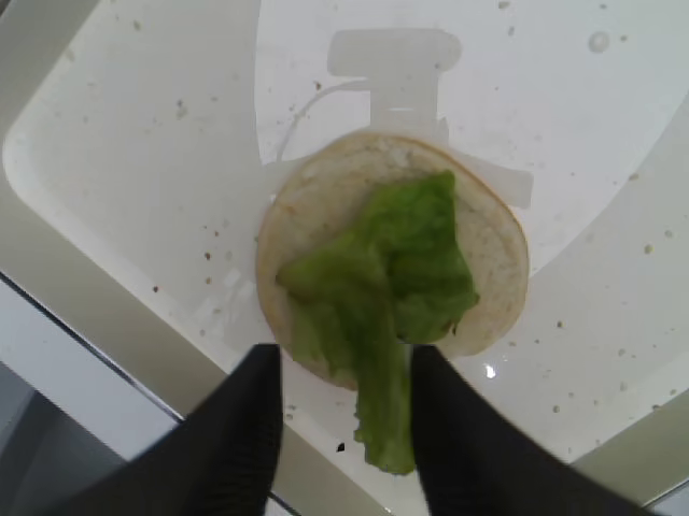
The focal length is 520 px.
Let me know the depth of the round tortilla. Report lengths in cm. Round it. The camera is 17 cm from the round tortilla.
